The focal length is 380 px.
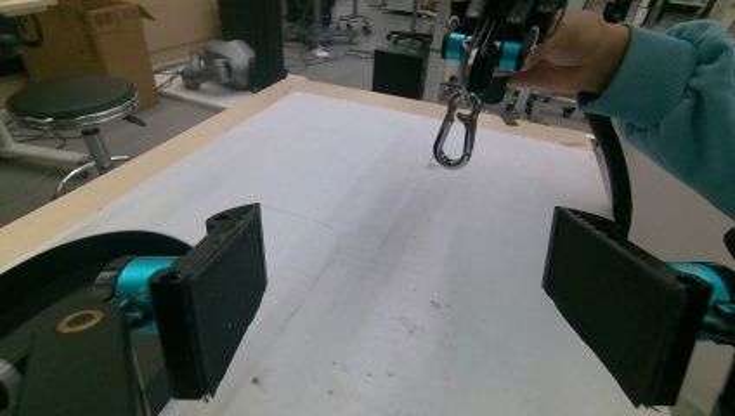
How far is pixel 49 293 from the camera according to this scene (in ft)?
0.938

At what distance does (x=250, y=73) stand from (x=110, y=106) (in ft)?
4.270

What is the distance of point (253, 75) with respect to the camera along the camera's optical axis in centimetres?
226.0

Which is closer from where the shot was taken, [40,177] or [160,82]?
[40,177]

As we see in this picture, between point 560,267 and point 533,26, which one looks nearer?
point 560,267

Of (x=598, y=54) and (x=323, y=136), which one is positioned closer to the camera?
(x=598, y=54)

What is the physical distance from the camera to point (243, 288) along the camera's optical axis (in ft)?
0.274

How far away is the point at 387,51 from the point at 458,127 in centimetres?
167.3

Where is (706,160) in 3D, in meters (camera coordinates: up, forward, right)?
(0.036, 0.280, 0.254)

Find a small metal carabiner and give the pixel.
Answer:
(456, 129)

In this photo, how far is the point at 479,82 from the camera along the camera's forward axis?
216mm

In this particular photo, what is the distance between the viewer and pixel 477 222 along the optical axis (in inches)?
15.85

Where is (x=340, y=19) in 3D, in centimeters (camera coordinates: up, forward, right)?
(182.9, 364.6, -26.4)

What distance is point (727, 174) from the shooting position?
0.884 ft

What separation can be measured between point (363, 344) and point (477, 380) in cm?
8.3

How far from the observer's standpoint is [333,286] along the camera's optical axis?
31.8cm

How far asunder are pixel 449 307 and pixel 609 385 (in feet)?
0.396

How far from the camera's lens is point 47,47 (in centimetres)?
174.5
